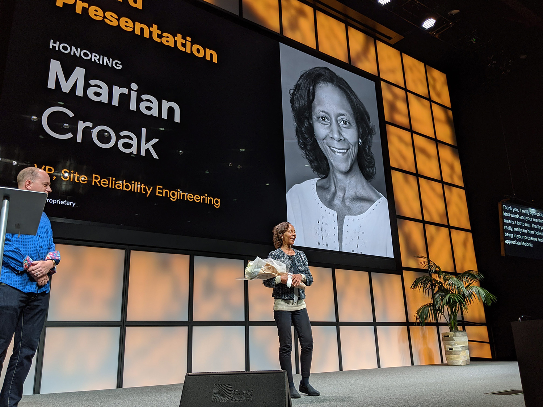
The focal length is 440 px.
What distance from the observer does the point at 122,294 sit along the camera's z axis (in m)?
4.22

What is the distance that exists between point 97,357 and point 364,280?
3.65 m

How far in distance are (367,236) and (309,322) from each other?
3067mm

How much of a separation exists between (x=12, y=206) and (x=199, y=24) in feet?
14.0

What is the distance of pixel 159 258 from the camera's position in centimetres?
451

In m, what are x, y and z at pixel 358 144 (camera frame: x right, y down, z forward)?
(1.30, -0.88, 6.53)

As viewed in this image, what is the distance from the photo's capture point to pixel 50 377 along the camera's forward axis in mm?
3701

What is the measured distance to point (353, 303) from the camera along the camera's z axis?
19.6ft

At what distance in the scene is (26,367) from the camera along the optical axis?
7.13 ft

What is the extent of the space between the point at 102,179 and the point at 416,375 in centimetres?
376

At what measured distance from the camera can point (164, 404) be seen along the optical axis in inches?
115

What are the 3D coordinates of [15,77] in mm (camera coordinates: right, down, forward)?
(-2267, -1114, 3877)

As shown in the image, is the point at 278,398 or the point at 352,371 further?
the point at 352,371

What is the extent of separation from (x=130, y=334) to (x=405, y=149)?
5.38m

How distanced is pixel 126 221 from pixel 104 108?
3.82ft

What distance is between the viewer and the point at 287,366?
10.2 ft

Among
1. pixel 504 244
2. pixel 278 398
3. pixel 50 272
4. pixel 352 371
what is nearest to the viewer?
pixel 278 398

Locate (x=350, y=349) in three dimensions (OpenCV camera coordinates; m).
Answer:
(1.03, 1.91, 5.74)

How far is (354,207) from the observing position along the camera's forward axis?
6.11 m

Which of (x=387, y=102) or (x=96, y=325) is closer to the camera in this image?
(x=96, y=325)

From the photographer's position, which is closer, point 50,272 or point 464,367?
point 50,272

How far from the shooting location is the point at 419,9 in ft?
23.5

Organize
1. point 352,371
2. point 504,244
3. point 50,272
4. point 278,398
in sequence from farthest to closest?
point 504,244
point 352,371
point 50,272
point 278,398
